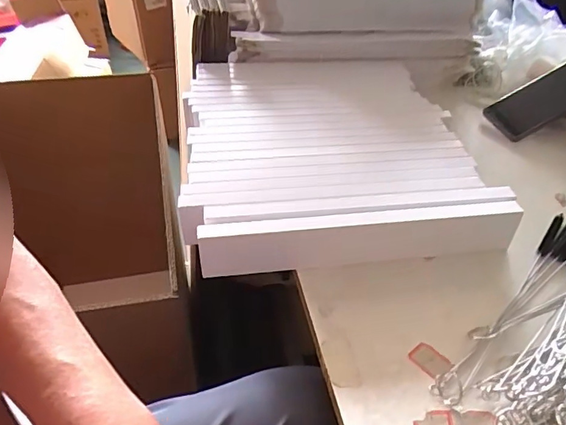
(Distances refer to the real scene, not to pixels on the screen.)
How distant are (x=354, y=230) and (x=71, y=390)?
10.39 inches

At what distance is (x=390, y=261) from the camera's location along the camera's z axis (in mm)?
467

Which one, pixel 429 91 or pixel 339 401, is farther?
pixel 429 91

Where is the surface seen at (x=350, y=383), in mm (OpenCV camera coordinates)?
(53, 134, 373)

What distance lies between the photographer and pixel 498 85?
73.7cm

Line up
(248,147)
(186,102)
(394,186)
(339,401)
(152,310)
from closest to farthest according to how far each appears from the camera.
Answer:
(339,401) → (394,186) → (248,147) → (186,102) → (152,310)

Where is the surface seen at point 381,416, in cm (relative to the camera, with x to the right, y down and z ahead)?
(7.3, 15.1, 35.1)

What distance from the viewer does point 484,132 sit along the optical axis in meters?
0.661

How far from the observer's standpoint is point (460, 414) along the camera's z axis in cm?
35.0

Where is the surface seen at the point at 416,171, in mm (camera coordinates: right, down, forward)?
(140, -43, 498)

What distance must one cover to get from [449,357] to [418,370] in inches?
1.20

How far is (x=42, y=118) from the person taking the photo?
3.350 feet

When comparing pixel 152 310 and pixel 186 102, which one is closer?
pixel 186 102

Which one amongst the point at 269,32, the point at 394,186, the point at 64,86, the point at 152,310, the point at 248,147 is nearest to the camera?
the point at 394,186

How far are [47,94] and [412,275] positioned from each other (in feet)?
2.829

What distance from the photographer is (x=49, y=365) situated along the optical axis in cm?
27.3

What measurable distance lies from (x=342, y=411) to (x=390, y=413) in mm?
36

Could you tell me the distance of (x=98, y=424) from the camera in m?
0.257

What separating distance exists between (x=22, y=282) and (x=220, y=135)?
293 millimetres

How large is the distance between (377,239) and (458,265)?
3.60 inches

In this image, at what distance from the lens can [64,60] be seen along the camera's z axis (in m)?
2.078

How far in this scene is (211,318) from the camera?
1248 millimetres

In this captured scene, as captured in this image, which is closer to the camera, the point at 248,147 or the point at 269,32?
the point at 248,147
